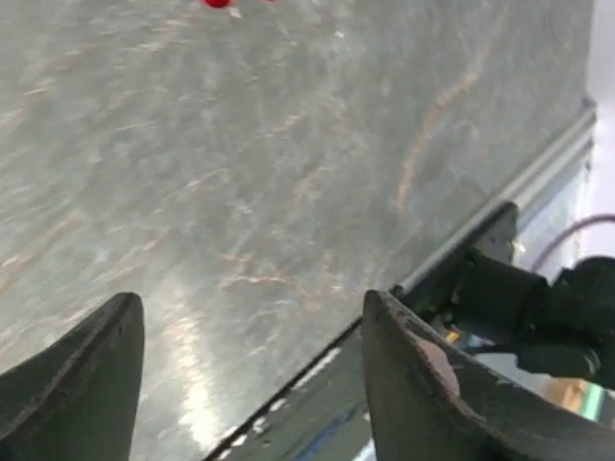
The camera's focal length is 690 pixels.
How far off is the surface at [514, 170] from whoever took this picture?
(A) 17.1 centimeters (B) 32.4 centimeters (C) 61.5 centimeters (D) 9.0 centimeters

(C)

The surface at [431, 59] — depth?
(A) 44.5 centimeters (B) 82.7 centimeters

(A)

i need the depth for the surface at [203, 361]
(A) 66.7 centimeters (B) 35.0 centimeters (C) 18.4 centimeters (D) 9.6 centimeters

(B)

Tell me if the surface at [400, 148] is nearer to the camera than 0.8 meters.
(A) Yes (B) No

(A)

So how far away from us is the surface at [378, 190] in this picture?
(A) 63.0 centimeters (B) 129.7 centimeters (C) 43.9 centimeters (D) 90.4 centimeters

(C)

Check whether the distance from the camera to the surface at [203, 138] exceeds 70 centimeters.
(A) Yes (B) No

(B)

